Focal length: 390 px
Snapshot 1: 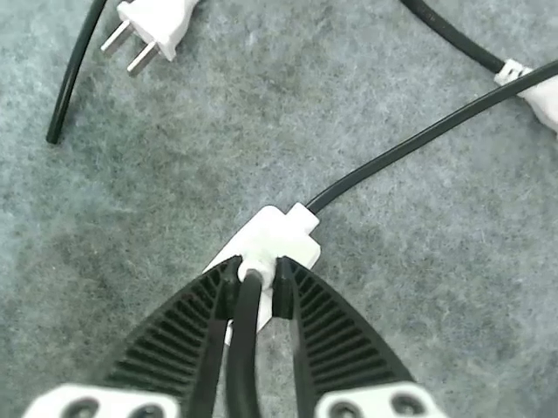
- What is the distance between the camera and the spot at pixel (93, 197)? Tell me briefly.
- Its depth is about 0.159 meters.
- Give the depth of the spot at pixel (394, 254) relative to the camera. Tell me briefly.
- The spot at pixel (394, 254) sits about 0.158 meters away.
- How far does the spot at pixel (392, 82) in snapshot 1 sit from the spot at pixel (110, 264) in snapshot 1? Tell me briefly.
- About 0.133 meters, straight-line.
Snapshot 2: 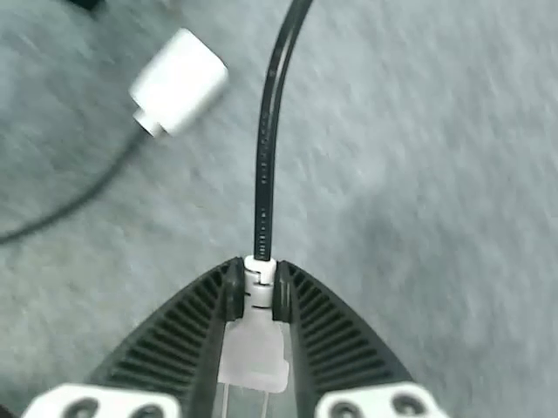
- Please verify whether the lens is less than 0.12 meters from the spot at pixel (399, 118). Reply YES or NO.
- NO
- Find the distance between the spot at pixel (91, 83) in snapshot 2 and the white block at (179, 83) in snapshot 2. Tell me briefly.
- Looks like 0.056 meters.
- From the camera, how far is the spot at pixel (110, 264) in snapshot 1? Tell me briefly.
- I'd estimate 0.160 meters.
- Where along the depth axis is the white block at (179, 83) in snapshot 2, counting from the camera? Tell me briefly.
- 0.225 meters or so.
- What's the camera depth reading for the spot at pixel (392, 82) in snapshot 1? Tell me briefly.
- 0.152 meters, roughly.
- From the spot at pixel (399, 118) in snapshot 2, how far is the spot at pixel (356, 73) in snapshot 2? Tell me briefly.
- 0.042 meters or so.
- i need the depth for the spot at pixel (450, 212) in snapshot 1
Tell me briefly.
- The spot at pixel (450, 212) in snapshot 1 sits about 0.154 meters away.
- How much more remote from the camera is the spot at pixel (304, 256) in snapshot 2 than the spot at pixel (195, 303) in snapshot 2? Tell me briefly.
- I'd say 0.149 meters.
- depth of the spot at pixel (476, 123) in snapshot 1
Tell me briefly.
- Its depth is about 0.151 meters.
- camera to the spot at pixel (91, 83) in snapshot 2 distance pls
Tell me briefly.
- 0.237 meters.
